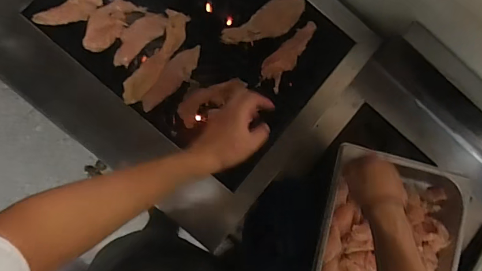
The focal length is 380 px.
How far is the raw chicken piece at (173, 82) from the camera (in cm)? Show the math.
Endpoints: (142, 104), (200, 50)
Actual span ~ 13.9 cm
Span in pixels = sqrt((200 - 142)**2 + (104 - 50)**2) = 79 px
Distance = focal length * actual span / span in pixels = 380 * 13.9 / 79 = 66.9 cm
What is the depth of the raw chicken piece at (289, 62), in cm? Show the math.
Endpoints: (315, 24), (273, 89)
Actual span ~ 14.2 cm
Span in pixels = sqrt((315 - 273)**2 + (89 - 24)**2) = 77 px
Distance = focal length * actual span / span in pixels = 380 * 14.2 / 77 = 70.1 cm
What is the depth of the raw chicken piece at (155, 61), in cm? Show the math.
Endpoints: (182, 13), (128, 104)
Actual span ~ 18.5 cm
Span in pixels = sqrt((182 - 128)**2 + (104 - 13)**2) = 106 px
Distance = focal length * actual span / span in pixels = 380 * 18.5 / 106 = 66.3 cm
